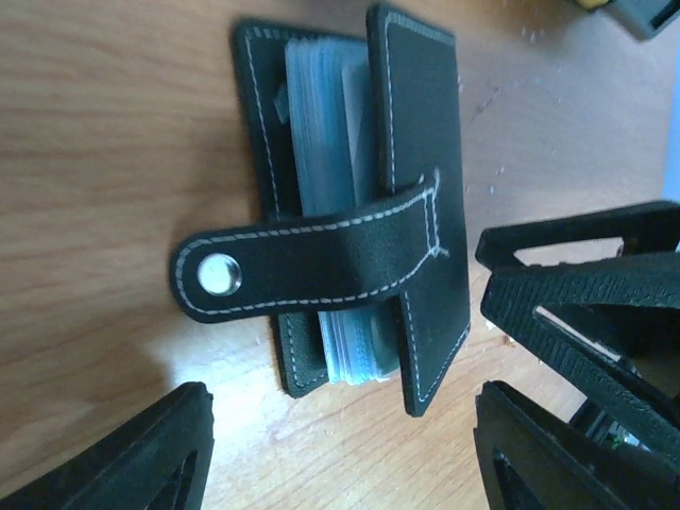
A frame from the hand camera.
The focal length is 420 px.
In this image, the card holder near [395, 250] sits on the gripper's right.
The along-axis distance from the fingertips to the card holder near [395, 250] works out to 1.9 cm.
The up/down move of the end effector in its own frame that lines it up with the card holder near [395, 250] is 3.1 cm up.
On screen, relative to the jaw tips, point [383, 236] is higher.
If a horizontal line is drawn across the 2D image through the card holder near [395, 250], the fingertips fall below it.
